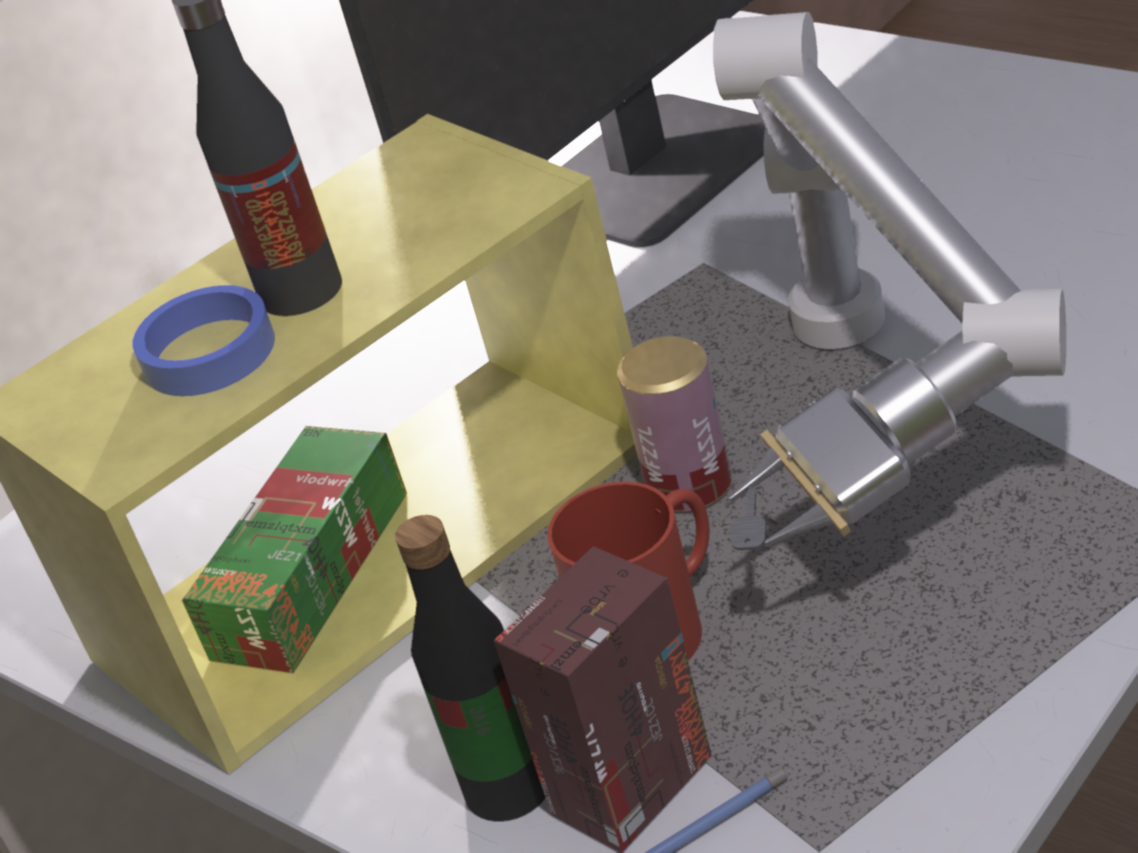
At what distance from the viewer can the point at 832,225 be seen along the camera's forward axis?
158.8 cm

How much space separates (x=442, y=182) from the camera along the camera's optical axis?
149.6 centimetres

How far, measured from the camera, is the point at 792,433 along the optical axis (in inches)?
53.58

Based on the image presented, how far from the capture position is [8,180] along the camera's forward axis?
5.357ft

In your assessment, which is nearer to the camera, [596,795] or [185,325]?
[596,795]

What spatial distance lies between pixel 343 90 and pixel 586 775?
34.07 inches

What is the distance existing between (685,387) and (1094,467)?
0.30 m

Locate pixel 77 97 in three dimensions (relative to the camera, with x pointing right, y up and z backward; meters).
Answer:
(-0.402, 0.269, -1.666)

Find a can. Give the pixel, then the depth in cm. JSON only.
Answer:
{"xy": [675, 418], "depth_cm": 147.1}

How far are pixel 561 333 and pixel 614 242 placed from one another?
10.60 inches

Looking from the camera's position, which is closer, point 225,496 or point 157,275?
point 225,496

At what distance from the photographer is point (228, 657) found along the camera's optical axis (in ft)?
4.87

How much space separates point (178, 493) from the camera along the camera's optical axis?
66.48 inches

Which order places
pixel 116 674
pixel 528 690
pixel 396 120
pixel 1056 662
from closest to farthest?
1. pixel 528 690
2. pixel 1056 662
3. pixel 116 674
4. pixel 396 120

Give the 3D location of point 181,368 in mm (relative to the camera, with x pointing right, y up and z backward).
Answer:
(-254, 38, -1335)

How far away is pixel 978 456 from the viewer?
151.0 cm

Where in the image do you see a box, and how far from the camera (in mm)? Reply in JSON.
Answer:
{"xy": [605, 697], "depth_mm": 1226}

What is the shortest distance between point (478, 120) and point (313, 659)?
50.4cm

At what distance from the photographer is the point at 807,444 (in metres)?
1.35
